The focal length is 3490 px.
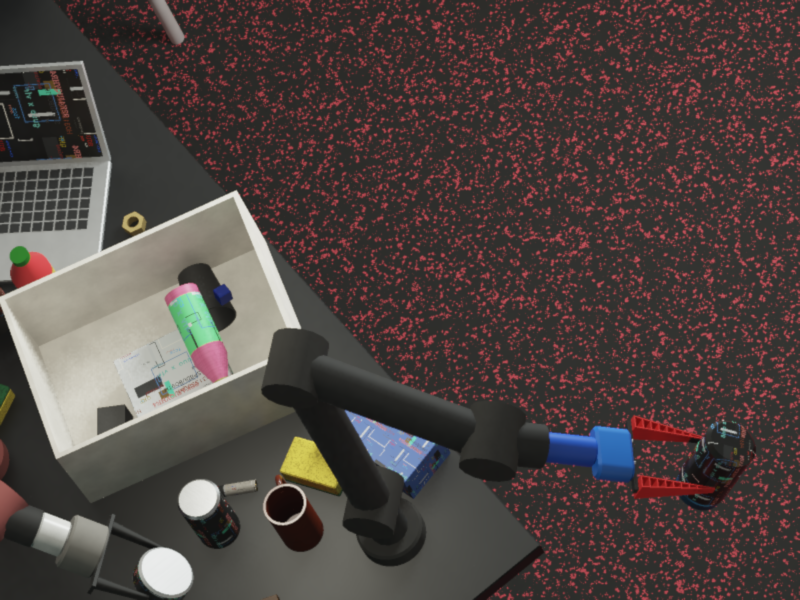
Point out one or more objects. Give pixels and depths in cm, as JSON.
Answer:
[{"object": "bottle", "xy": [198, 331], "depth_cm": 528.1}, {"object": "battery", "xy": [238, 488], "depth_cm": 527.3}]

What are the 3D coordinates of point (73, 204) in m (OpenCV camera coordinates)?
(-0.522, -0.153, 5.571)

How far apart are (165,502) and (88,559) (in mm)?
279

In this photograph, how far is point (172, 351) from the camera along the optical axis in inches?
210.43

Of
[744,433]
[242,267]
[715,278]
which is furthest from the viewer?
[715,278]

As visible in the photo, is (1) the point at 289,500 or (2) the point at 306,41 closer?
(1) the point at 289,500

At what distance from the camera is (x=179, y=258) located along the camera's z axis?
541.5 cm

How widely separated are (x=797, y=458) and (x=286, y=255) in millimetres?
1065

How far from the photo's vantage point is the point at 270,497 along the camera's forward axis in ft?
16.937

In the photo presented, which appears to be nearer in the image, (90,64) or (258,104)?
(90,64)

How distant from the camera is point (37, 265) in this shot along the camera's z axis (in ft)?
17.658

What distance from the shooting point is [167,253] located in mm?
5391

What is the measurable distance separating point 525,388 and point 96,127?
1.119 m

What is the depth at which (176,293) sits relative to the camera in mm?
5306

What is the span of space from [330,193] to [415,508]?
150.1cm

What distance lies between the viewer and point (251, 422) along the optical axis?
17.417ft

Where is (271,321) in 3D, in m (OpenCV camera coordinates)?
(-0.199, 0.033, 5.405)

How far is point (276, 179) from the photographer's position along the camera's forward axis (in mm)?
6617
